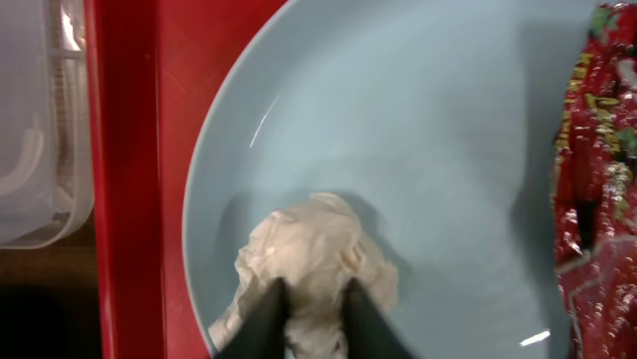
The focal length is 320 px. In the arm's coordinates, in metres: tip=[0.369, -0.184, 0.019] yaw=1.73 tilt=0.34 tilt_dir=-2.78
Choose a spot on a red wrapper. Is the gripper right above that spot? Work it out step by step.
Red wrapper: pixel (597, 150)
Spot straight below the gripper: (315, 294)
Gap right in the image ≈ 0.081 m
Gap up in the image ≈ 0.044 m
Image right, in the arm's axes = (cos(yaw), sin(yaw)) = (cos(1.73), sin(1.73)) = (-0.159, 0.987)
Image up, in the arm's axes = (-sin(yaw), cos(yaw)) = (-0.987, -0.159)
Move = gap right · image right + gap up · image up = 0.081 · (-0.159, 0.987) + 0.044 · (-0.987, -0.159) = (-0.056, 0.073) m
New position = tip + move = (0.369, -0.184) + (-0.056, 0.073) = (0.313, -0.111) m
Length of the move = √((-0.056)² + 0.073²) = 0.092 m
Lined up (within 0.02 m)? 0.092 ≥ 0.02, so no
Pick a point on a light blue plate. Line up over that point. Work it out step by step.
Light blue plate: pixel (418, 130)
Spot straight below the gripper: (315, 294)
Gap right in the image ≈ 0.032 m
Gap up in the image ≈ 0.050 m
Image right, in the arm's axes = (cos(yaw), sin(yaw)) = (cos(1.73), sin(1.73)) = (-0.159, 0.987)
Image up, in the arm's axes = (-sin(yaw), cos(yaw)) = (-0.987, -0.159)
Move = gap right · image right + gap up · image up = 0.032 · (-0.159, 0.987) + 0.050 · (-0.987, -0.159) = (-0.054, 0.024) m
New position = tip + move = (0.369, -0.184) + (-0.054, 0.024) = (0.315, -0.160) m
Length of the move = √((-0.054)² + 0.024²) = 0.059 m
Lined up to begin with (within 0.02 m)? 0.059 ≥ 0.02, so no
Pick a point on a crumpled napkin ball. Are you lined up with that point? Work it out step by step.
Crumpled napkin ball: pixel (314, 244)
Spot straight below the gripper: (315, 294)
Gap right in the image ≈ -0.001 m
Gap up in the image ≈ 0.015 m
Image right, in the arm's axes = (cos(yaw), sin(yaw)) = (cos(1.73), sin(1.73)) = (-0.159, 0.987)
Image up, in the arm's axes = (-sin(yaw), cos(yaw)) = (-0.987, -0.159)
Move = gap right · image right + gap up · image up = -0.001 · (-0.159, 0.987) + 0.015 · (-0.987, -0.159) = (-0.015, -0.003) m
New position = tip + move = (0.369, -0.184) + (-0.015, -0.003) = (0.354, -0.187) m
Length of the move = √((-0.015)² + (-0.003)²) = 0.015 m
Lined up (within 0.02 m)? 0.015 < 0.02, so yes
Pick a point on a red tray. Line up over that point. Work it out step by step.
Red tray: pixel (125, 179)
Spot straight below the gripper: (315, 294)
Gap right in the image ≈ -0.069 m
Gap up in the image ≈ 0.030 m
Image right, in the arm's axes = (cos(yaw), sin(yaw)) = (cos(1.73), sin(1.73)) = (-0.159, 0.987)
Image up, in the arm's axes = (-sin(yaw), cos(yaw)) = (-0.987, -0.159)
Move = gap right · image right + gap up · image up = -0.069 · (-0.159, 0.987) + 0.030 · (-0.987, -0.159) = (-0.019, -0.073) m
New position = tip + move = (0.369, -0.184) + (-0.019, -0.073) = (0.350, -0.257) m
Length of the move = √((-0.019)² + (-0.073)²) = 0.075 m
Lined up to begin with (within 0.02 m)? 0.075 ≥ 0.02, so no
